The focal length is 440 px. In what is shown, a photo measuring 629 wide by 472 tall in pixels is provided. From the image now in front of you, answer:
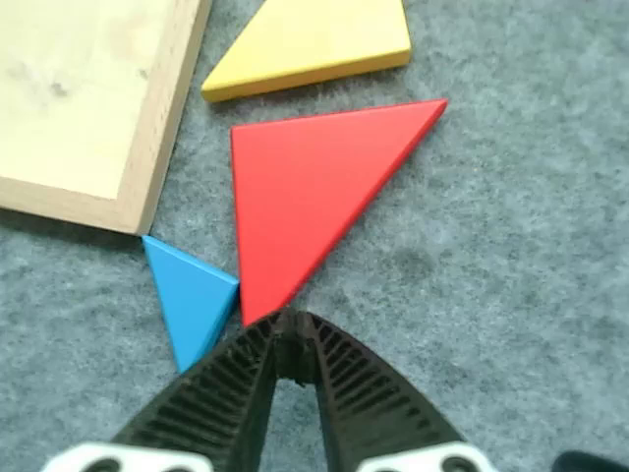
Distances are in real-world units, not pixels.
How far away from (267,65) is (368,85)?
0.103 ft

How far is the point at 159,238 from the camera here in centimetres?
13.7

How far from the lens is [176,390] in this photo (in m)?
0.089

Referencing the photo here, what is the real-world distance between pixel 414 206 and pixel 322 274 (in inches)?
1.36

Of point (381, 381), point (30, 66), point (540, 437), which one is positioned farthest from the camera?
point (30, 66)

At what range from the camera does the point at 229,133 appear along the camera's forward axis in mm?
140

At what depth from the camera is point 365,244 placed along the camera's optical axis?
133mm

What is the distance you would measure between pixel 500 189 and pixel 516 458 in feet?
0.250

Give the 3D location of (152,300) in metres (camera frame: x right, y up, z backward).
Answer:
(-0.052, -0.019, -0.134)

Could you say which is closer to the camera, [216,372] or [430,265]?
[216,372]

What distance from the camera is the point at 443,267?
5.17 inches

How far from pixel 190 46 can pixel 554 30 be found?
0.115 metres

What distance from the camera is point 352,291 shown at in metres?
0.132

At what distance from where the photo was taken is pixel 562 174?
0.435 feet

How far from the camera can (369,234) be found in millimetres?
134

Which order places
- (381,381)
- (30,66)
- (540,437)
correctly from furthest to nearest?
(30,66) > (540,437) > (381,381)

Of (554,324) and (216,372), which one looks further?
(554,324)

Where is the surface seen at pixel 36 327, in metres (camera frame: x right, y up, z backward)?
(-0.087, -0.028, -0.135)

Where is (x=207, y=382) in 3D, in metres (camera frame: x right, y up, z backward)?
(-0.025, -0.031, -0.094)

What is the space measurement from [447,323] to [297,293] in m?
0.045

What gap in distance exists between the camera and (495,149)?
0.442 ft

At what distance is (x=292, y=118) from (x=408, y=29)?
47 millimetres

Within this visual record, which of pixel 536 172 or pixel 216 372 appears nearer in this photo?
pixel 216 372
